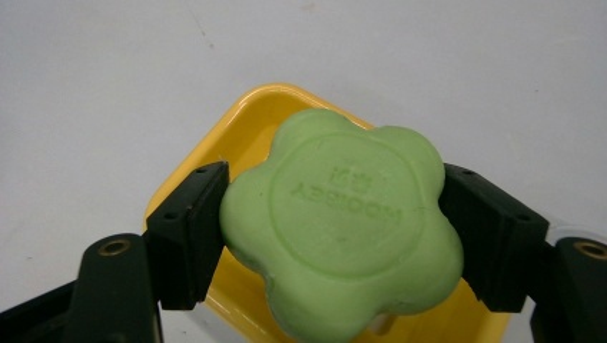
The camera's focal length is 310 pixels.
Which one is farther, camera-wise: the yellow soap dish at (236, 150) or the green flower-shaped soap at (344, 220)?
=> the yellow soap dish
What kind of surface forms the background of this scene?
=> The background is a plain, pale grey or white surface.
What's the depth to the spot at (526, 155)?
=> 16.1 cm
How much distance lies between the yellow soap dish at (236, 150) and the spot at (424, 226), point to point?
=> 10.2 cm
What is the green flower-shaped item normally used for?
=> It appears to be a bar of soap, which is normally used for washing the hands or body.
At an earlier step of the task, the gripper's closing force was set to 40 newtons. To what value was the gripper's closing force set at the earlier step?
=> 40 newtons
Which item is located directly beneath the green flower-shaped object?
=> The yellow dish
